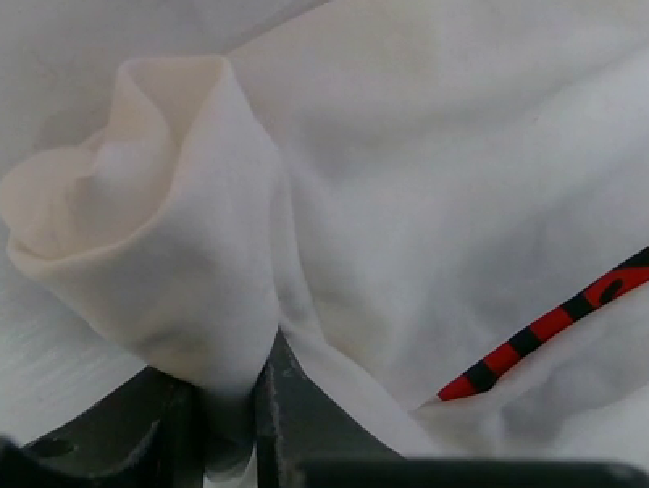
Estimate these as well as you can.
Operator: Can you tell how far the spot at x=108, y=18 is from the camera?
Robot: 108 mm.
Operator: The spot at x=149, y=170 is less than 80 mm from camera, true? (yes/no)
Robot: No.
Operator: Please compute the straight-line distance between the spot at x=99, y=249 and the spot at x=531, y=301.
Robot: 129 mm.
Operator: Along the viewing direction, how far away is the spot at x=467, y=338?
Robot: 191 mm.
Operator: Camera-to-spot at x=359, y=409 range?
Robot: 178 mm.
